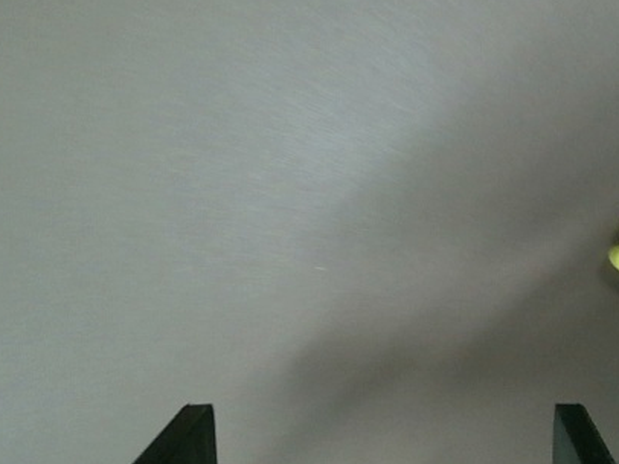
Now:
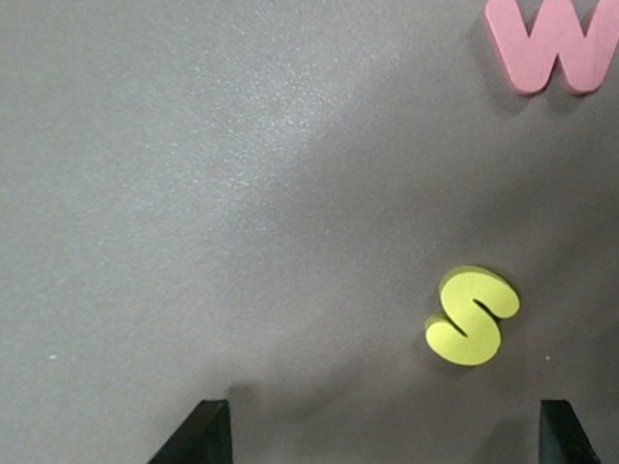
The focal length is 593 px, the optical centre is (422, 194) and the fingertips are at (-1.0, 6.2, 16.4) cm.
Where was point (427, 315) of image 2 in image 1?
[611, 245]
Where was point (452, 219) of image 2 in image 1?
out of view
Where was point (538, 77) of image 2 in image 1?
out of view
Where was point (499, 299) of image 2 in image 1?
out of view
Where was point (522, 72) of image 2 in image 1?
out of view
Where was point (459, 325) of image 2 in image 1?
out of view
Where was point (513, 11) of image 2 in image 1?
out of view
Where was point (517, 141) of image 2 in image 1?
out of view
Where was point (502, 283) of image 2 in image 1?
out of view
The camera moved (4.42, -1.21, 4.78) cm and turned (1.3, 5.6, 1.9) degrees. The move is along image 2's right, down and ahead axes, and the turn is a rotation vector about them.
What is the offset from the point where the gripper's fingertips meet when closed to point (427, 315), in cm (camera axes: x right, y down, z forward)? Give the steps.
Same point in image 1: (611, 245)
Lens distortion: small
With the camera's turn undone = (611, 245) rotated by (-1.3, -5.6, -1.9) degrees = (551, 252)
Shift in x = 551 - 427 = 124 px
Pixels from centre = 551 - 422 = 129 px
Depth = (focal length × move right - pixels from centre × move ahead) / shift = (593 × 4.42 - 129 × 4.78) / 124 = (2621.06 - 616.62) / 124 = 2004.44 / 124 = 16.2 cm
Right of the camera = (x - centre x) × depth / focal length = (427 - 422) × 16.2 / 593 = 0.1 cm
Down from the camera = (y - centre y) × depth / focal length = (315 - 194) × 16.2 / 593 = 3.3 cm
Offset = (right, down, depth) - fingertips = (0.1, 3.3, 16.2) - (-1.0, 6.2, 16.4) = (1.1, -2.9, -0.2) cm
If I closed now, would that point be between the fingertips? no
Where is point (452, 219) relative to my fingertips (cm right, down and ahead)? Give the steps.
Same point in image 1: out of view, so can't triangulate
Estimated depth ≈ 15.7 cm
Right of the camera = (x - centre x) × depth / focal length = (452 - 422) × 15.7 / 593 = 0.8 cm
Down from the camera = (y - centre y) × depth / focal length = (219 - 194) × 15.7 / 593 = 0.7 cm
Offset = (right, down, depth) - fingertips = (0.8, 0.7, 15.7) - (-1.0, 6.2, 16.4) = (1.8, -5.5, -0.7) cm
If I closed now, would that point be between the fingertips? no
